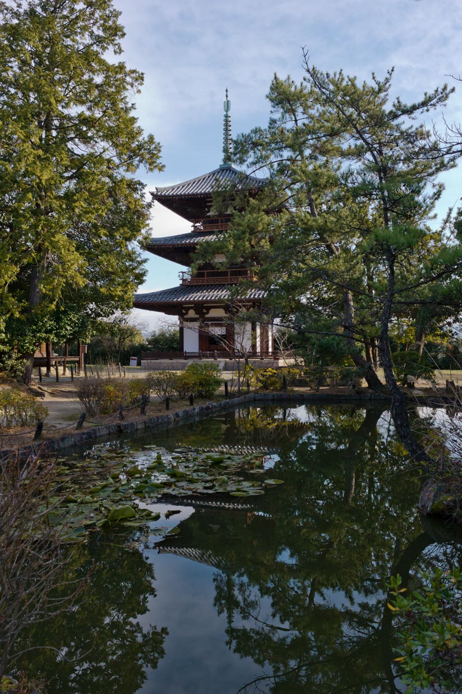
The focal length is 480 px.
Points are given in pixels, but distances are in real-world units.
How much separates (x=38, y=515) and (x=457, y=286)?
4.22m

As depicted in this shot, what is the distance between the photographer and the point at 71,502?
5.00 m

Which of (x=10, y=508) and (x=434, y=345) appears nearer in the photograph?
(x=10, y=508)

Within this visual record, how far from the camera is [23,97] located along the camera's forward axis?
42.0 ft

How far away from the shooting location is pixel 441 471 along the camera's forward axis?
4590 millimetres

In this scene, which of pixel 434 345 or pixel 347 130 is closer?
pixel 347 130

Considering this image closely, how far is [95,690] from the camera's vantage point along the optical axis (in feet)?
8.04

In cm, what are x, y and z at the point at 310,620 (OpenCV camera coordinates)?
(51, 176, 311)

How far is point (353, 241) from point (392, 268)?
10.1m

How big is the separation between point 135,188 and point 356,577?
14857 millimetres

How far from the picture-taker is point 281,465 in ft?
23.4

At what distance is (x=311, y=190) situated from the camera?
44.9 ft

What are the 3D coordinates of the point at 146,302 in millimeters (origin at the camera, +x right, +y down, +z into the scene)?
(-3901, -2051, 22453)

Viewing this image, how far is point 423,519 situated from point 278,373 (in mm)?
12036

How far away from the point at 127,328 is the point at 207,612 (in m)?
24.8

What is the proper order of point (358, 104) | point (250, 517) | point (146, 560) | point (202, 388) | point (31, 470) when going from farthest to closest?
point (202, 388) > point (358, 104) > point (250, 517) > point (146, 560) > point (31, 470)

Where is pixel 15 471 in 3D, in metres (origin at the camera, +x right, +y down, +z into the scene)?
(-1.02, 0.59, 2.29)

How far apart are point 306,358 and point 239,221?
4.45 metres

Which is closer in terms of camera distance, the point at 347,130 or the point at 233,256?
the point at 347,130

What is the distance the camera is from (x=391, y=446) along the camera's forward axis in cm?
834

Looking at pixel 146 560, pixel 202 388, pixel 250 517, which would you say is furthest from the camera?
pixel 202 388

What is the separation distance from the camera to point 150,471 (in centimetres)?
628

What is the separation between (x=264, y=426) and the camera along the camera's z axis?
10516 millimetres
